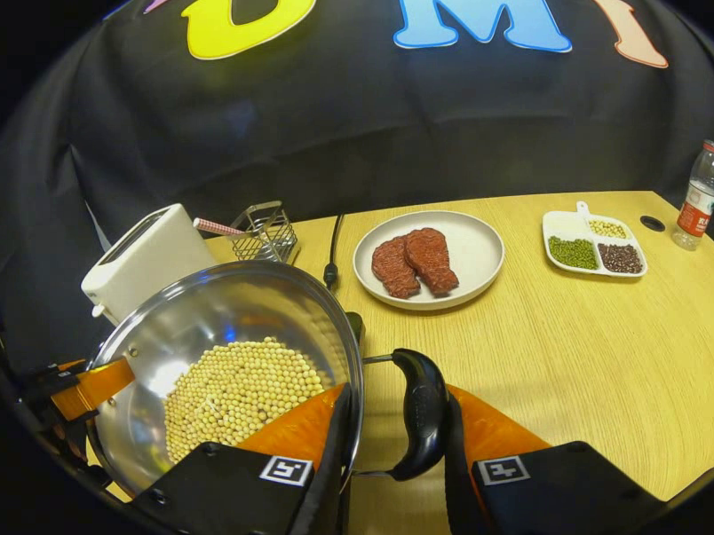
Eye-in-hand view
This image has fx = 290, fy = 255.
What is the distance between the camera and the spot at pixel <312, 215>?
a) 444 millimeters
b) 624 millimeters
b
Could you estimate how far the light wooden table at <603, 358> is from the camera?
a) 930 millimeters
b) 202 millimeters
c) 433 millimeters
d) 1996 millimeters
b
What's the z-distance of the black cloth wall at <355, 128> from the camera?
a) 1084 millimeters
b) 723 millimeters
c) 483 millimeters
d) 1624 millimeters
c
